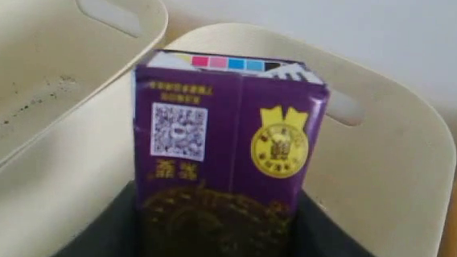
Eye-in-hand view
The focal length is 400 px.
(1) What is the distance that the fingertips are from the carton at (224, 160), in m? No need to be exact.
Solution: 0.04 m
